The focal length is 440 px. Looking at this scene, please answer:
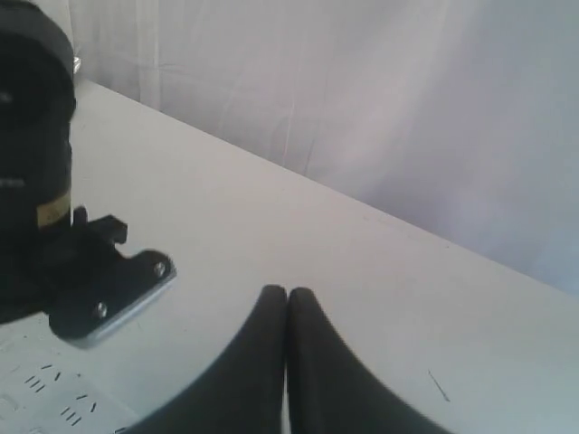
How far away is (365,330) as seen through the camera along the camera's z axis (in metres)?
0.487

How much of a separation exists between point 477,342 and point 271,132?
432 millimetres

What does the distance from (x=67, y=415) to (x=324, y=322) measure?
13.98 inches

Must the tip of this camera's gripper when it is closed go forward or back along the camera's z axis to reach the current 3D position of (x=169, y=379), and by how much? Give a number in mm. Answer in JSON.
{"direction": "forward", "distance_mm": 283}

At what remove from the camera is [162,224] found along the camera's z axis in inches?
23.05

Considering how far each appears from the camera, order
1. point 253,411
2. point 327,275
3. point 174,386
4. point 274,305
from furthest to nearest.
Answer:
point 327,275 → point 174,386 → point 274,305 → point 253,411

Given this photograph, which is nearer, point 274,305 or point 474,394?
point 274,305

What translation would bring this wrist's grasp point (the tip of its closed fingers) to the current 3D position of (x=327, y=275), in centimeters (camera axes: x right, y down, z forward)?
(5.0, 6.5, 43.4)

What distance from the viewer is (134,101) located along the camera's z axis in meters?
0.888

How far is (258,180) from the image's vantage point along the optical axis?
71.7cm

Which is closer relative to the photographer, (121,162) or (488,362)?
(488,362)

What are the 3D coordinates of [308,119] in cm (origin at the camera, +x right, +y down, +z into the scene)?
(3.2, -12.1, 69.1)

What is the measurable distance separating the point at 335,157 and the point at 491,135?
0.746 ft

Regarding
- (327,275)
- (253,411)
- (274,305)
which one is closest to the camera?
(253,411)

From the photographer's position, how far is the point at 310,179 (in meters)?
0.742

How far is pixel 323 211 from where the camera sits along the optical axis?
0.672 meters

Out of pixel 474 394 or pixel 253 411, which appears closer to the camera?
pixel 253 411

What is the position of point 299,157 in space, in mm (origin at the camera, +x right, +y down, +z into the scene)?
(19, -66, 736)

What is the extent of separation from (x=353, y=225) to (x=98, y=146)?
431 mm

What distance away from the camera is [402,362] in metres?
0.460

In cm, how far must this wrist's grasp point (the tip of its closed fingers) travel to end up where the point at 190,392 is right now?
5.5

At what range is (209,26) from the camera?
709 millimetres

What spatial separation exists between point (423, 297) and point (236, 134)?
41.9 centimetres

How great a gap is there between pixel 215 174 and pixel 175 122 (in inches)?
7.99

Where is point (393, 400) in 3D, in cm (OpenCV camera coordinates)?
(1.6, 3.2, 7.0)

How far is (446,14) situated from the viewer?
522 millimetres

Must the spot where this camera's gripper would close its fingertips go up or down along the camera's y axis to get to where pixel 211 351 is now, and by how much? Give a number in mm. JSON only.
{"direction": "down", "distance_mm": 117}
